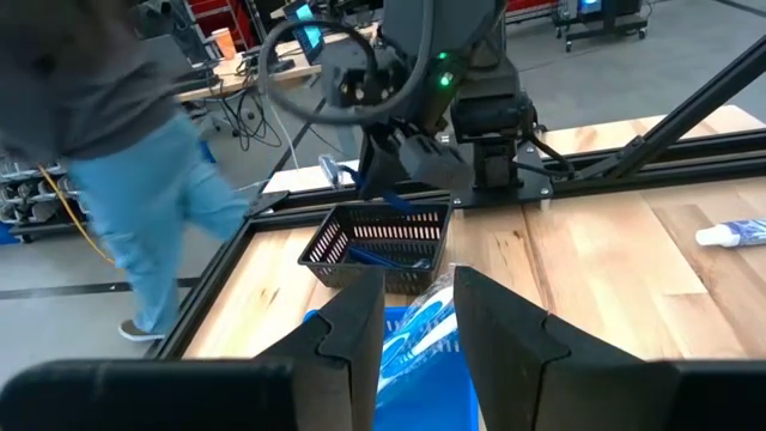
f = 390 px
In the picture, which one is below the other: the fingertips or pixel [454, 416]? In the picture, pixel [454, 416] is below the fingertips.
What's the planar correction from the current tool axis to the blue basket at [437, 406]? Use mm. Shift 31mm right and 197mm down.
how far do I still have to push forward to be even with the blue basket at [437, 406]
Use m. 0.149m ahead.
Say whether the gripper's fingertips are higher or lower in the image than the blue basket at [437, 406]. In the image, the gripper's fingertips appear higher than the blue basket at [437, 406].
